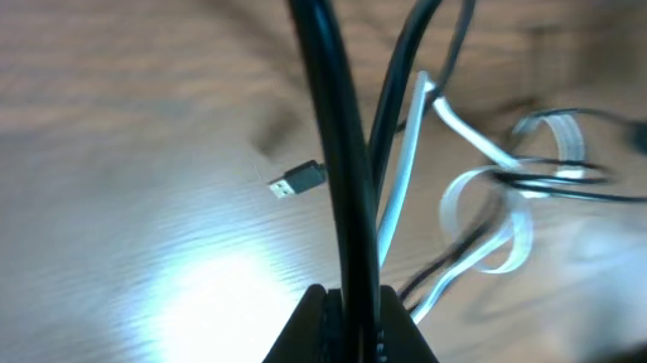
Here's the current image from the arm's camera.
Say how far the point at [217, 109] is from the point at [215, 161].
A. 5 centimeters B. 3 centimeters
B. 3 centimeters
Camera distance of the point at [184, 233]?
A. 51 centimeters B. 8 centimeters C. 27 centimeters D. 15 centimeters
C. 27 centimeters
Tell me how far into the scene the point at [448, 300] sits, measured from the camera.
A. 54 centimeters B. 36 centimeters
B. 36 centimeters
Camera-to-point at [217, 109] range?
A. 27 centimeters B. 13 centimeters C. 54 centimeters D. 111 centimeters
A. 27 centimeters
